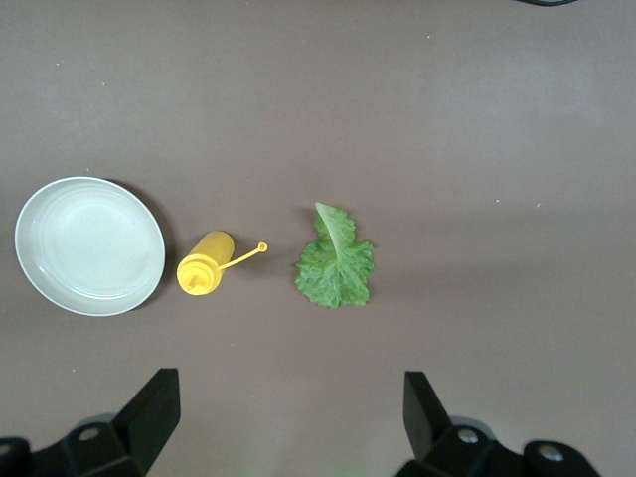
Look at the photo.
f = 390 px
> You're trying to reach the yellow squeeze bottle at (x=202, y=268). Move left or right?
left
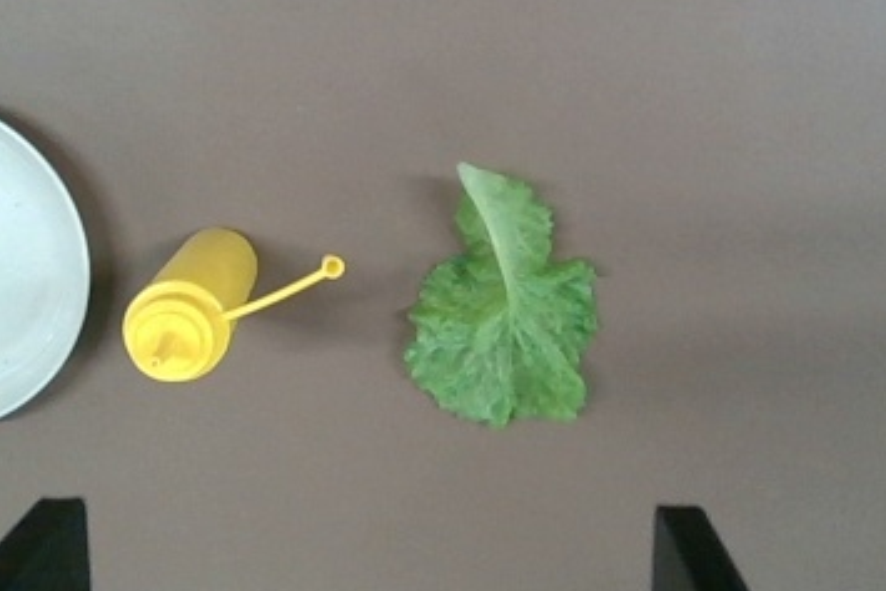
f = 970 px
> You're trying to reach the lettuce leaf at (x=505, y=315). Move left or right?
right
